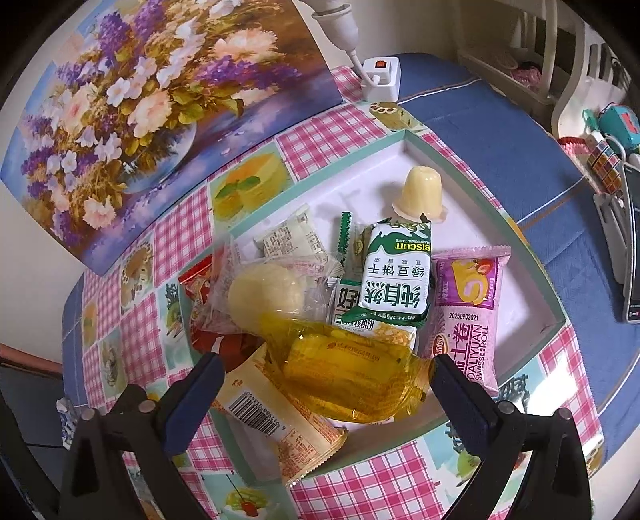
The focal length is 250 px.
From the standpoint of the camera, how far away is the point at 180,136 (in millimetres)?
258

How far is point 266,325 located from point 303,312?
2.9 cm

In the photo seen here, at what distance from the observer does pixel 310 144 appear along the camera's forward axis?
0.276 m

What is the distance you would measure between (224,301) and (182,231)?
19.6 centimetres

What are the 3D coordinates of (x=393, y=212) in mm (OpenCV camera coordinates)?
(63, -63, 212)

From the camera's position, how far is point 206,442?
202mm

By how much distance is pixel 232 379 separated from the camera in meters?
0.148

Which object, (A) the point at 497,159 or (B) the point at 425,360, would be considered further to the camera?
(A) the point at 497,159

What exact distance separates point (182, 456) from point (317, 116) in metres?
0.482

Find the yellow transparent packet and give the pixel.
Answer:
[352,376]

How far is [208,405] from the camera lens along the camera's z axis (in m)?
0.082

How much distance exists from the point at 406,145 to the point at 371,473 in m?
0.310

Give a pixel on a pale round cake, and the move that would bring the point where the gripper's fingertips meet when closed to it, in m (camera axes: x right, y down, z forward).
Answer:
(268, 295), offset (-0.039, -0.027, 0.034)

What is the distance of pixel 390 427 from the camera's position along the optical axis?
15.9cm

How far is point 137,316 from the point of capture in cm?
29.2

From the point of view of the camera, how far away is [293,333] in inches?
5.85

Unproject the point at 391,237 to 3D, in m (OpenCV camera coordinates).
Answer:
(0.044, -0.029, 0.152)

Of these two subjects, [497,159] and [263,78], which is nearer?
[497,159]

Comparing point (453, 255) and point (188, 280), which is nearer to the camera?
point (453, 255)
